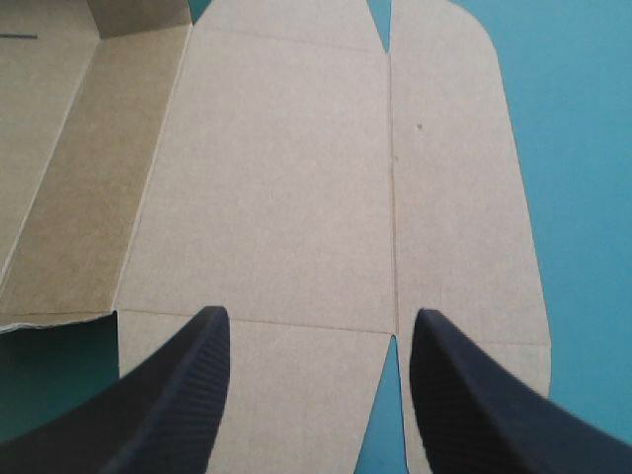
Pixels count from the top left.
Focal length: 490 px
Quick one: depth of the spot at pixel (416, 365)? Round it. 5 in.
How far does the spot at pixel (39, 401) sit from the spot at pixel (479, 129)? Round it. 15 in.
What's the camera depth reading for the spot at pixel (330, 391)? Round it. 12 in.
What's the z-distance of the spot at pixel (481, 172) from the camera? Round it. 15 in.
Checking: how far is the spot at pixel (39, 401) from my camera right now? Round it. 12 in.
